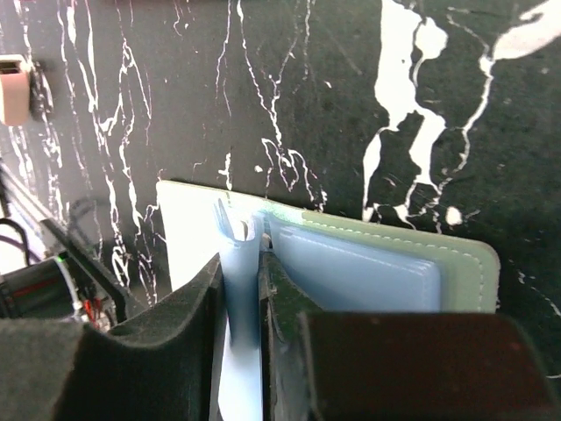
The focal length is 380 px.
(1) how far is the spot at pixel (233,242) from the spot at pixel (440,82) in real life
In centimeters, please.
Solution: They're about 8.0cm apart.
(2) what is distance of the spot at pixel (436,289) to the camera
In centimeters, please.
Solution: Its depth is about 10.5cm.
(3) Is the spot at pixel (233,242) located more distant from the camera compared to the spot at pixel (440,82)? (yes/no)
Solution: yes
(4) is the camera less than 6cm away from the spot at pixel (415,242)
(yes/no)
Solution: no
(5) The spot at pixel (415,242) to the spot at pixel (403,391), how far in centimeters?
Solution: approx 8.2cm
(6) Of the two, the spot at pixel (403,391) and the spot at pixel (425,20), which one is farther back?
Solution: The spot at pixel (425,20) sits farther back.
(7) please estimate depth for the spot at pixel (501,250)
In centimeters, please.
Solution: The camera is 9.3cm from the spot at pixel (501,250).
